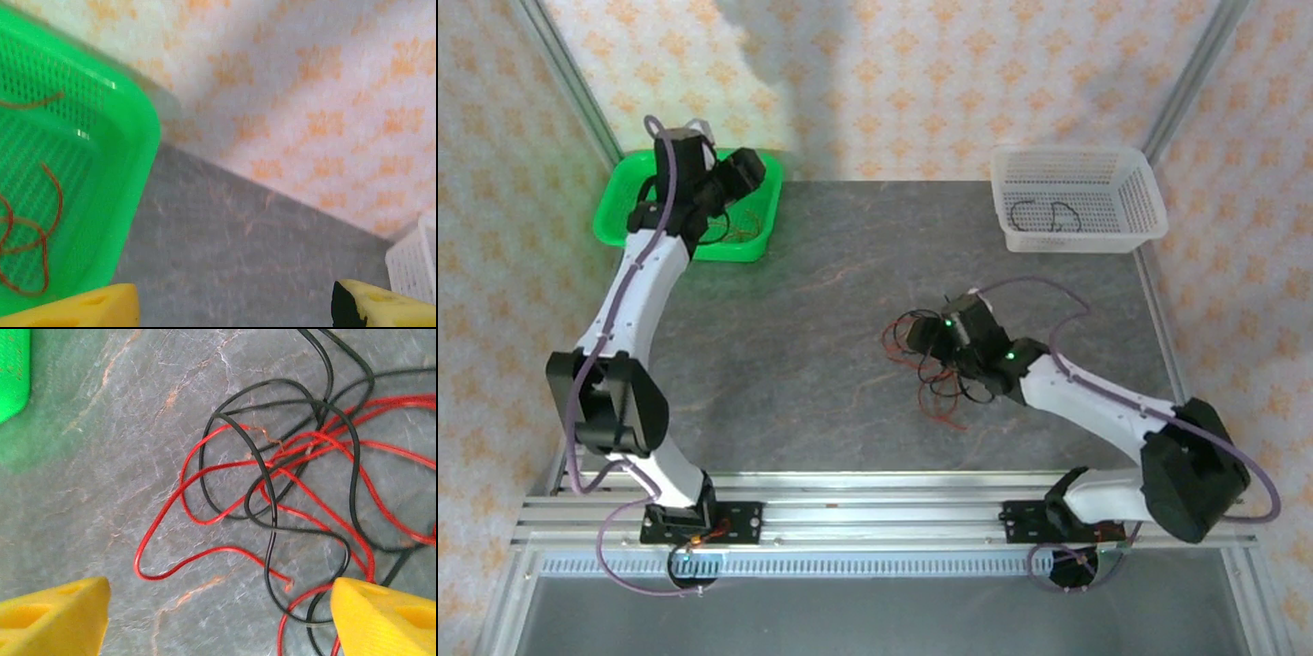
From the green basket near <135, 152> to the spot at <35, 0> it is 17.5 cm.
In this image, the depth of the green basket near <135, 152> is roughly 34.8 cm.
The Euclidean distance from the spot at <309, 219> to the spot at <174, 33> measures 37.7 cm.
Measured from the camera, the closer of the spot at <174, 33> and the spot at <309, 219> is the spot at <174, 33>.
